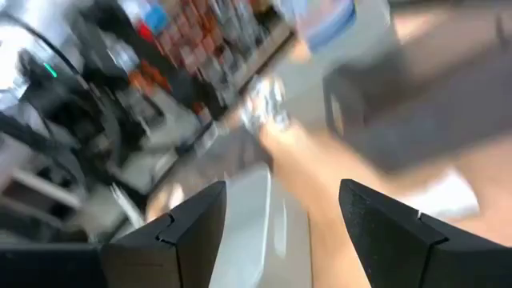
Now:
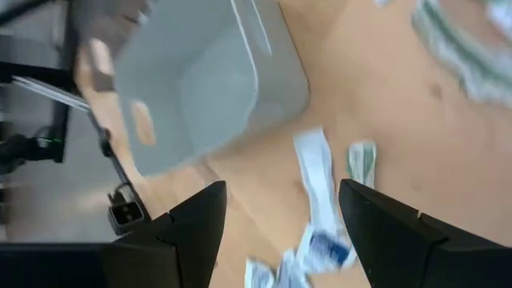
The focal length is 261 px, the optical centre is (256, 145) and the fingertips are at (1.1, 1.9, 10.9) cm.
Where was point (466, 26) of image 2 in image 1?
out of view
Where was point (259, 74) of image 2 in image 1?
[265, 268]
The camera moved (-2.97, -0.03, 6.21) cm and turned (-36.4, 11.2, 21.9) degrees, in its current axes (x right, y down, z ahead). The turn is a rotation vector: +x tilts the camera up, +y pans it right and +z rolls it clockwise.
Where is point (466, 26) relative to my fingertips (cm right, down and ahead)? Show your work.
In image 1: out of view, so can't triangulate
Depth by eye ≈ 14.9 cm
Right of the camera ≈ 12.1 cm
Down from the camera ≈ -6.9 cm
From the fingertips = (right, down, depth) − fingertips = (12.1, -6.9, 14.9) − (1.1, 1.9, 10.9) = (11.0, -8.8, 4.0) cm
Between the fingers? no
